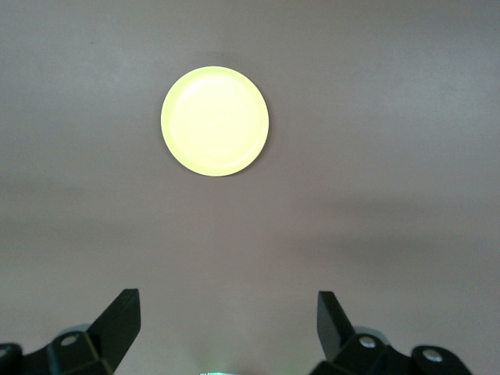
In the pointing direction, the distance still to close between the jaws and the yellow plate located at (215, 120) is 0.385 m.
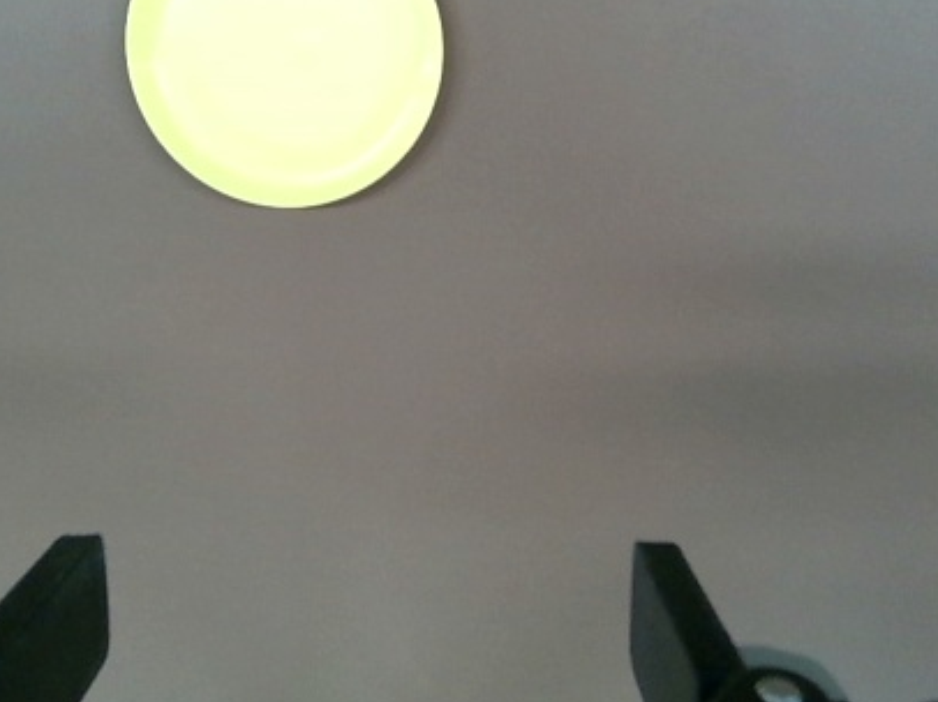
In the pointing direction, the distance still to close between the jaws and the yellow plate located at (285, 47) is 0.386 m.
